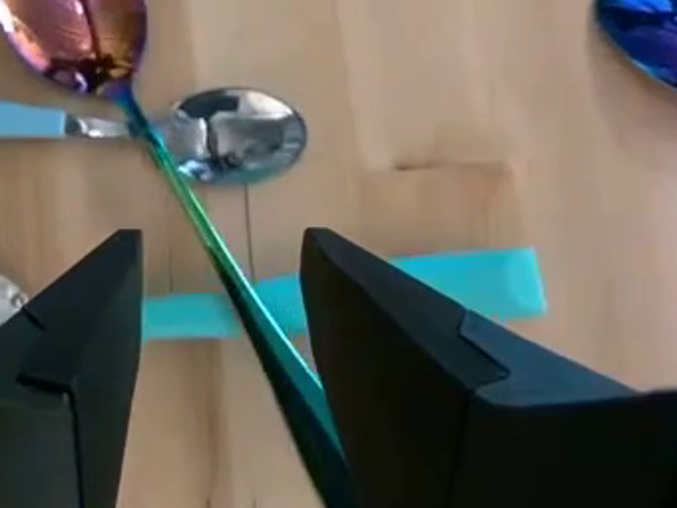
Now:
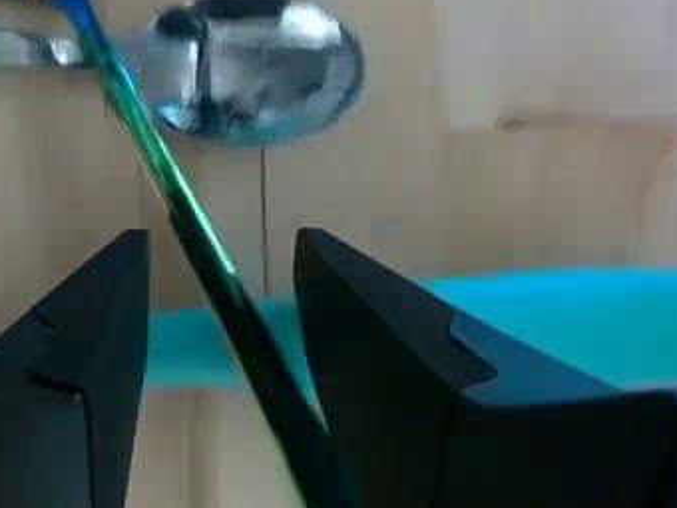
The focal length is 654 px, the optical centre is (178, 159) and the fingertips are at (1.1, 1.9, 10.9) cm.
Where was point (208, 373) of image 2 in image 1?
[221, 332]
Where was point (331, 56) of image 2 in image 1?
[287, 127]
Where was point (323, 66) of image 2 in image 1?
[282, 133]
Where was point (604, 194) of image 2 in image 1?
[462, 210]
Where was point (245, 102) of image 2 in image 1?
[238, 156]
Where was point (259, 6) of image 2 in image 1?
[242, 97]
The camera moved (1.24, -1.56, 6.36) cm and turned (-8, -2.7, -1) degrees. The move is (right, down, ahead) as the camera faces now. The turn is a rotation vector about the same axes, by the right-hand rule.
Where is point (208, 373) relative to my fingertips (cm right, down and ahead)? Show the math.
Match in image 1: (221, 332)
Lens distortion: small
With the camera's turn undone = (221, 332) rotated by (8, 2.7, 1) degrees = (248, 239)
Parallax in y = 239 - 373 = -134 px
Pixels from centre = 239 - 159 = 80 px
Depth = (focal length × move down - pixels from centre × move ahead) / parallax = (654 × (-1.56) - 80 × 6.36) / (-134) = (-1020.24 - 508.8) / (-134) = -1529.04 / (-134) = 11.4 cm
Right of the camera = (x - centre x) × depth / focal length = (208 - 178) × 11.4 / 654 = 0.5 cm
Down from the camera = (y - centre y) × depth / focal length = (373 - 159) × 11.4 / 654 = 3.7 cm
Offset = (right, down, depth) - fingertips = (0.5, 3.7, 11.4) - (1.1, 1.9, 10.9) = (-0.6, 1.8, 0.5) cm
Between the fingers? no
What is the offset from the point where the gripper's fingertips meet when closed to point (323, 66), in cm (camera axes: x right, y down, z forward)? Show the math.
Match in image 1: (282, 133)
Lens distortion: small
With the camera's turn undone = (282, 133) rotated by (8, 2.7, 1) degrees = (317, 42)
Parallax in y = 42 - 66 = -24 px
Pixels from centre = 42 - 159 = -117 px
Depth = (focal length × move down - pixels from centre × move ahead) / parallax = (654 × (-1.56) - (-117) × 6.36) / (-24) = (-1020.24 - (-744.12)) / (-24) = -276.12 / (-24) = 11.5 cm
Right of the camera = (x - centre x) × depth / focal length = (323 - 178) × 11.5 / 654 = 2.5 cm
Down from the camera = (y - centre y) × depth / focal length = (66 - 159) × 11.5 / 654 = -1.6 cm
Offset = (right, down, depth) - fingertips = (2.5, -1.6, 11.5) - (1.1, 1.9, 10.9) = (1.4, -3.5, 0.6) cm
Between the fingers? no
